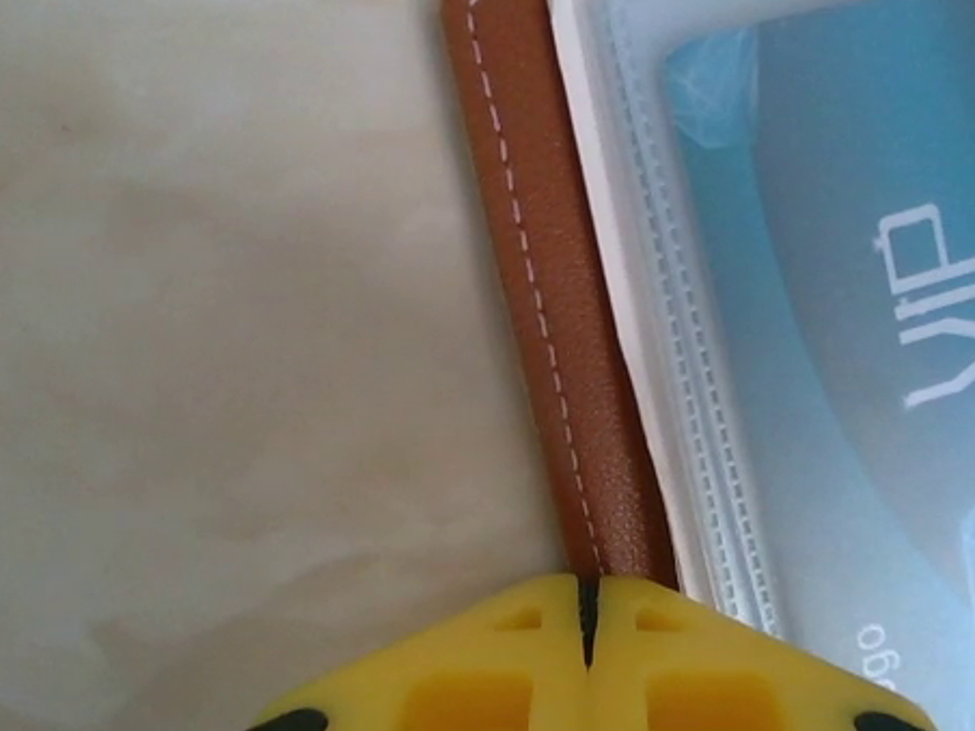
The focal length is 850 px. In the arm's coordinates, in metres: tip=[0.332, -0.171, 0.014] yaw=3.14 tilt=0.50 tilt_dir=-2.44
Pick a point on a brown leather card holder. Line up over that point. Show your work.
Brown leather card holder: pixel (533, 218)
Spot straight below the gripper: (582, 611)
Gap right in the image ≈ -0.007 m
Gap up in the image ≈ 0.045 m
Image right, in the arm's axes = (cos(yaw), sin(yaw)) = (cos(3.14), sin(3.14)) = (-1.000, 0.002)
Image up, in the arm's axes = (-sin(yaw), cos(yaw)) = (-0.002, -1.000)
Move = gap right × image right + gap up × image up = -0.007 × (-1.000, 0.002) + 0.045 × (-0.002, -1.000) = (0.007, -0.045) m
Goal = tip + move = (0.332, -0.171) + (0.007, -0.045) = (0.339, -0.216) m
Length of the move = √(0.007² + (-0.045)²) = 0.046 m
Lined up to begin with (within 0.02 m)? 0.046 ≥ 0.02, so no
